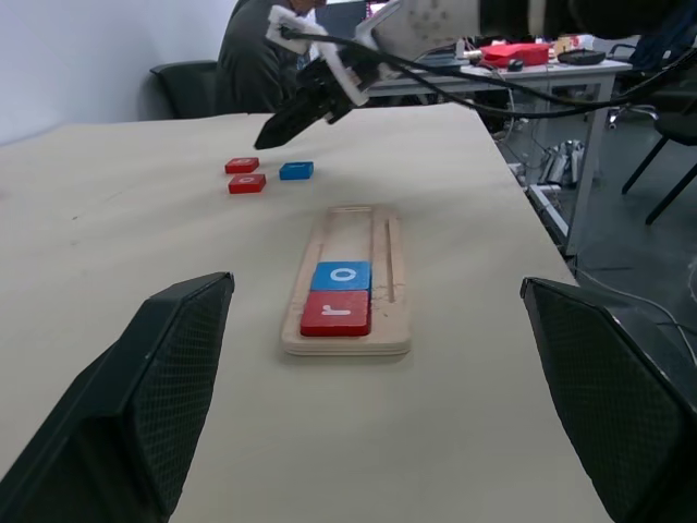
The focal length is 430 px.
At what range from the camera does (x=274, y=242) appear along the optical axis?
0.309 m

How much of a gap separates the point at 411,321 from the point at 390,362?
0.033m

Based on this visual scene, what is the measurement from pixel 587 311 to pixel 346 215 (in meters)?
0.268

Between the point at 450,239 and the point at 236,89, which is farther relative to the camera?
the point at 236,89

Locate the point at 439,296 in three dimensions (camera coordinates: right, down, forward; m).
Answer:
(0.053, 0.019, 0.245)

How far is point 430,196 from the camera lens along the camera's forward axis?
14.57 inches

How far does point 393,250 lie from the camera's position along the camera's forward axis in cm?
27.3

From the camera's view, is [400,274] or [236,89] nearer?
[400,274]

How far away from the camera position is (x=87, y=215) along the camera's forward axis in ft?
1.271

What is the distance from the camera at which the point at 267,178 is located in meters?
0.440

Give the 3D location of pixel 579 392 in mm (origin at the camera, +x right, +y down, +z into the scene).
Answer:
(43, 24, 79)

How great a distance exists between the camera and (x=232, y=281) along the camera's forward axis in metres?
0.105

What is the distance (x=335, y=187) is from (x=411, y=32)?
5.67 inches

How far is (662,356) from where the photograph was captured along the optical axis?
6.3cm

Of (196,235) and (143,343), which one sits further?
(196,235)

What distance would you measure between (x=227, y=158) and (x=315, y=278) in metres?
0.334

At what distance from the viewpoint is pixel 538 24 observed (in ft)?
1.031
